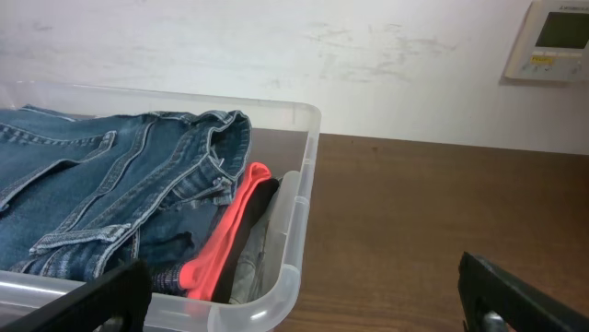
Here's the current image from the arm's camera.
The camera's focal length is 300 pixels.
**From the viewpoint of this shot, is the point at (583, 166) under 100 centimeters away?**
yes

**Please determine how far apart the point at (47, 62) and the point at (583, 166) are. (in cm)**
approximately 108.3 centimeters

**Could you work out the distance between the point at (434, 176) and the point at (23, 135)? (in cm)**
approximately 55.5 centimeters

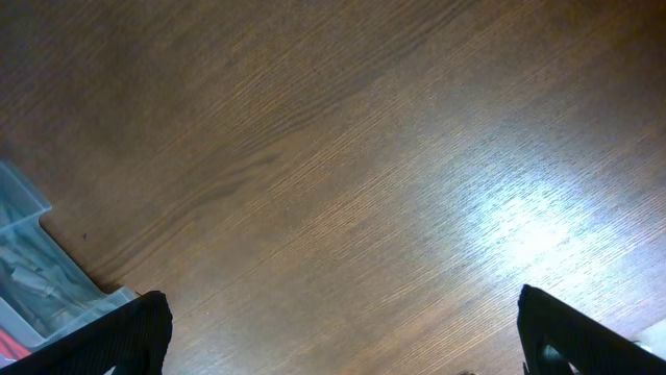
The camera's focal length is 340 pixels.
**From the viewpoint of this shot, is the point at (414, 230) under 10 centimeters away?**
no

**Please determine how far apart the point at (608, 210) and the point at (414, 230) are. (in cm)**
approximately 19.0 centimeters

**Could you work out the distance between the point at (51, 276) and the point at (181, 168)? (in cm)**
approximately 17.0 centimeters

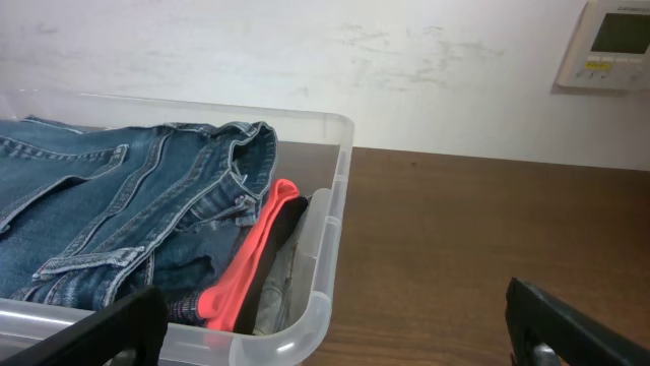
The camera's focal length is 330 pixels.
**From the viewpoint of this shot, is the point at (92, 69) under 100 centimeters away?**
yes

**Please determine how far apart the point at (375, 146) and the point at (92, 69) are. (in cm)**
approximately 55.0 centimeters

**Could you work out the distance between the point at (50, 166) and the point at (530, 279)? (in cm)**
approximately 48.6 centimeters

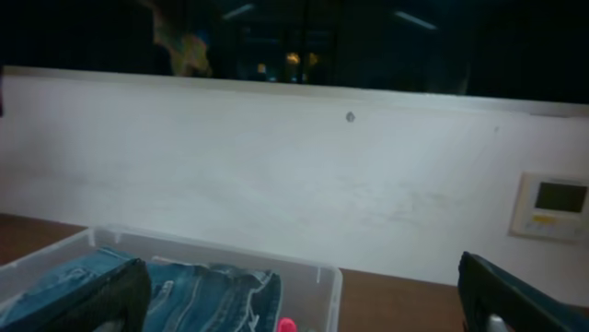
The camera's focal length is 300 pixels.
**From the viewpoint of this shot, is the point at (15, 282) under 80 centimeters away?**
yes

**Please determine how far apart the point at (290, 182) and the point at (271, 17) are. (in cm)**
approximately 35.8 centimeters

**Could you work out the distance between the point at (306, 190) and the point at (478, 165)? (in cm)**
approximately 34.9 centimeters

